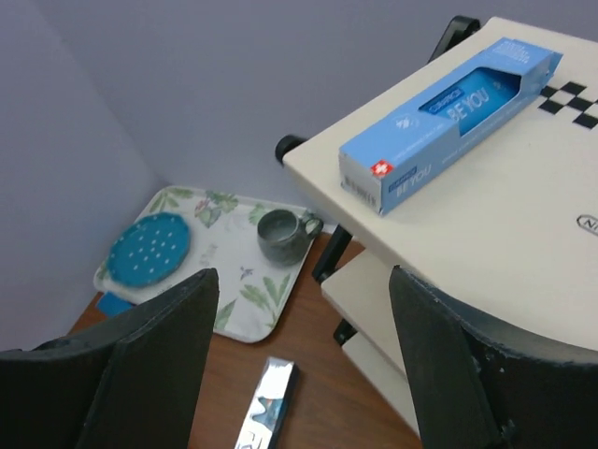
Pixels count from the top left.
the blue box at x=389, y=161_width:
4.7 centimetres
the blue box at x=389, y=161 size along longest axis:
16.1 centimetres
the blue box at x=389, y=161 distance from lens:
19.9 centimetres
